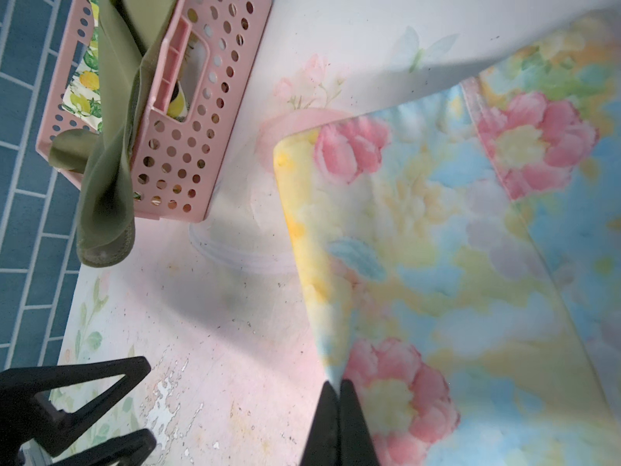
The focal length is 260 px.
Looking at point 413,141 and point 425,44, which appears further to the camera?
point 425,44

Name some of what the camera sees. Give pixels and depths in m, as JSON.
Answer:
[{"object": "olive green skirt", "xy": [110, 194], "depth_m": 0.224}, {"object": "pink perforated basket", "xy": [198, 141], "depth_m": 0.273}]

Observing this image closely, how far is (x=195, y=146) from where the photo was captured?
0.27 metres

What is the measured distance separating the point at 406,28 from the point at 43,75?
58.7 cm

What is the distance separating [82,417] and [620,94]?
0.35 metres

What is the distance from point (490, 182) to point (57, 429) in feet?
0.96

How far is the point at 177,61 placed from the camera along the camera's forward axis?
0.23m

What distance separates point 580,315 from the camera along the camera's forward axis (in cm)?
10.7

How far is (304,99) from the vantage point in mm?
245

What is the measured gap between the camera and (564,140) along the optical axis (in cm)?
12.0

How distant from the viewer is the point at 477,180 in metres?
0.14

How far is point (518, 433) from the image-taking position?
0.10 metres

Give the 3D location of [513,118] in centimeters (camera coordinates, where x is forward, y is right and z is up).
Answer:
(13.4, 10.9, 5.8)

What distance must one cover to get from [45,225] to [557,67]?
0.71 meters

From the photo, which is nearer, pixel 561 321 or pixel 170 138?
pixel 561 321

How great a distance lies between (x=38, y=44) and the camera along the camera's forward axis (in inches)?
18.63

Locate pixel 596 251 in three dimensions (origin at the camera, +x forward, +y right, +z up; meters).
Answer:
(0.108, 0.131, -0.007)

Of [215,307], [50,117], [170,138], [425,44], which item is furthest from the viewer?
[50,117]
